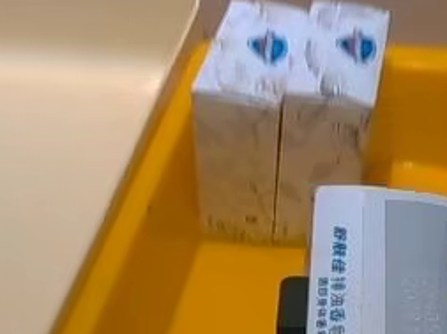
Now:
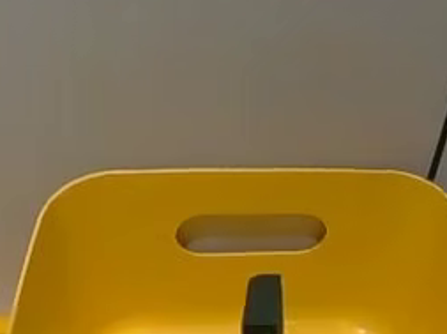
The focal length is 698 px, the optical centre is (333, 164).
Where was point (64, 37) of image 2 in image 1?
out of view
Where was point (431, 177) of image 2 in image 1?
out of view
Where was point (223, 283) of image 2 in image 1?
out of view
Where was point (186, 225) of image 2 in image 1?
out of view
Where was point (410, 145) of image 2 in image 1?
out of view
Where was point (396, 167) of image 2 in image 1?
out of view
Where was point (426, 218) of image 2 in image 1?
out of view
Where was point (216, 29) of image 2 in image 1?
out of view
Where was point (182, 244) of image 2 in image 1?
out of view
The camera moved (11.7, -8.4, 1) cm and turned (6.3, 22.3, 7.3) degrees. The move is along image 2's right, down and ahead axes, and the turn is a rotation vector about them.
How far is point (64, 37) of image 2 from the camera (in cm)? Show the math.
Match in image 1: out of view, so can't triangulate
Depth ≈ 28.9 cm
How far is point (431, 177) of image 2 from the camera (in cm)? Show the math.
Match in image 1: out of view, so can't triangulate
Depth ≈ 37.8 cm
